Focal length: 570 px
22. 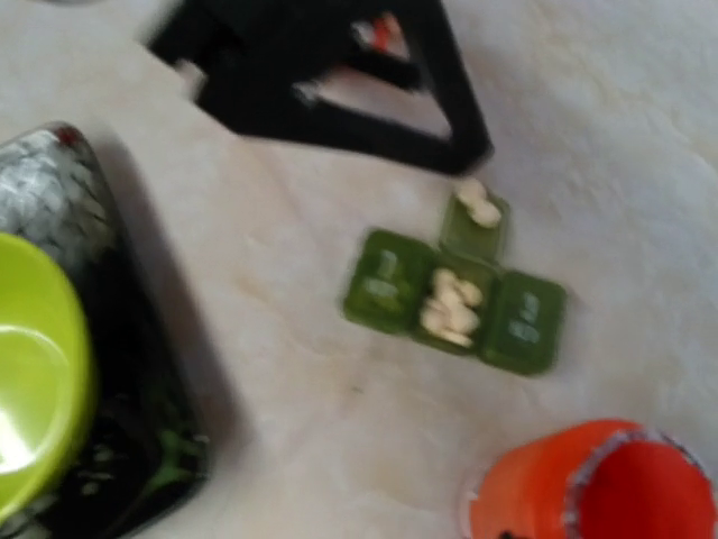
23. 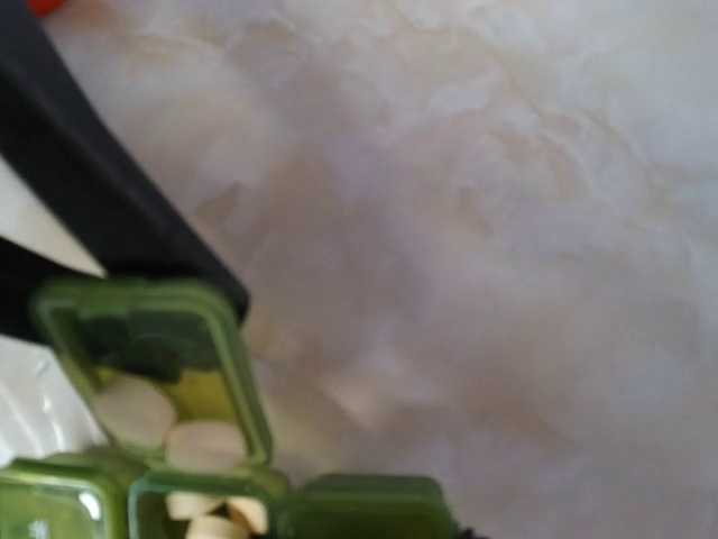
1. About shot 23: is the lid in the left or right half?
left
